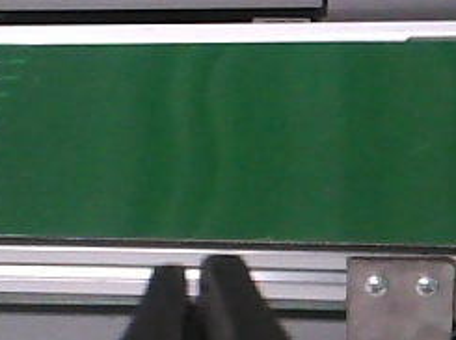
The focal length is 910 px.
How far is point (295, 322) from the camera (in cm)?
32.7
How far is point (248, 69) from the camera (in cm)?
40.5
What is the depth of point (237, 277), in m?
0.105
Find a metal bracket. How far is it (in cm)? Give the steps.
Position in the image: (401, 296)
Endpoints: (348, 337), (451, 337)
Size in pixels = 451 - 348 = 103 px
True size ≈ 3.3 cm
Depth = focal length × true size / size in pixels = 910 × 3.3 / 103 = 29.2 cm
